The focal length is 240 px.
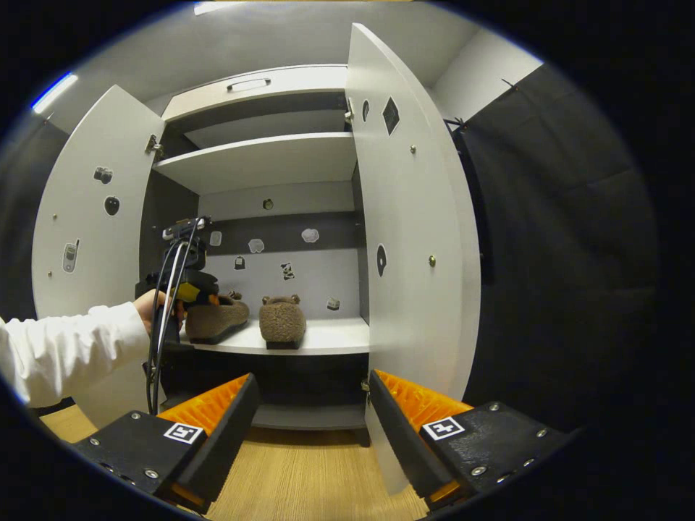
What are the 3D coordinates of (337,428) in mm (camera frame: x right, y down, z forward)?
(-2, 371, 341)

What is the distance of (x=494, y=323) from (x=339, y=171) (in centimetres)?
79.8

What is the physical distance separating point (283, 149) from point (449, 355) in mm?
525

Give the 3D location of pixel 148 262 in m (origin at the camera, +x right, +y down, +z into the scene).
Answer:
(-0.439, 0.001, 0.374)

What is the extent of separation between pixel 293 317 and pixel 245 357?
0.402 metres

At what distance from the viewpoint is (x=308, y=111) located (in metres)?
0.486

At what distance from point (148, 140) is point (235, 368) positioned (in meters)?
0.756

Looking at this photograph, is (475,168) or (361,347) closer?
(361,347)

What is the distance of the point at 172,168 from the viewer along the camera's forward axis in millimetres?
391

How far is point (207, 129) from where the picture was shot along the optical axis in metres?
0.455

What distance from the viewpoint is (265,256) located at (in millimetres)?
653

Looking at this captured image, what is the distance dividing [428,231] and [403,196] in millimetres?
61

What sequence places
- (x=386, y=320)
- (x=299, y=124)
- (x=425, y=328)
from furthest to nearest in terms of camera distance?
(x=299, y=124) > (x=386, y=320) > (x=425, y=328)

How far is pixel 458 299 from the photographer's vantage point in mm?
129

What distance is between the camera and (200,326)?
0.347 meters

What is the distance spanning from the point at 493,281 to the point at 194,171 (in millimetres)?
1031

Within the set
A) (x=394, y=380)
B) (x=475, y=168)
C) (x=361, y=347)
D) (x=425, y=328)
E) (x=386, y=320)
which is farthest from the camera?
(x=475, y=168)

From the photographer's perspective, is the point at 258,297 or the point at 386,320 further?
the point at 258,297

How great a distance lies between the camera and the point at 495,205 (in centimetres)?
74.3

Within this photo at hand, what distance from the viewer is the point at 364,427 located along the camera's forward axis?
344 mm

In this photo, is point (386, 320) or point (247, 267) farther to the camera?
point (247, 267)

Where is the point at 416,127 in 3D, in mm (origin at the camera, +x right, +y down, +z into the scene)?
(62, -122, 154)

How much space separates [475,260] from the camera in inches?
5.02
